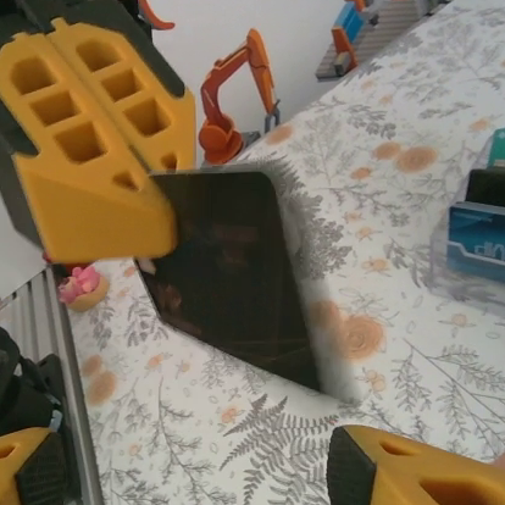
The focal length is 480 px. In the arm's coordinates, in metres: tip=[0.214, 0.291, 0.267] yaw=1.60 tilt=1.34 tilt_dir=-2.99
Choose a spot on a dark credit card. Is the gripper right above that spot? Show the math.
Dark credit card: pixel (226, 289)
Going straight down, the gripper lands: below the image
Gap right in the image ≈ 0.011 m
Gap up in the image ≈ 0.035 m
Image right, in the arm's axes = (cos(yaw), sin(yaw)) = (cos(1.60), sin(1.60)) = (-0.029, 1.000)
Image up, in the arm's axes = (-sin(yaw), cos(yaw)) = (-1.000, -0.029)
Move = gap right · image right + gap up · image up = 0.011 · (-0.029, 1.000) + 0.035 · (-1.000, -0.029) = (-0.035, 0.010) m
Target = tip + move = (0.214, 0.291) + (-0.035, 0.010) = (0.179, 0.301) m
Length of the move = √((-0.035)² + 0.010²) = 0.036 m
Lined up (within 0.02 m)? 0.036 ≥ 0.02, so no
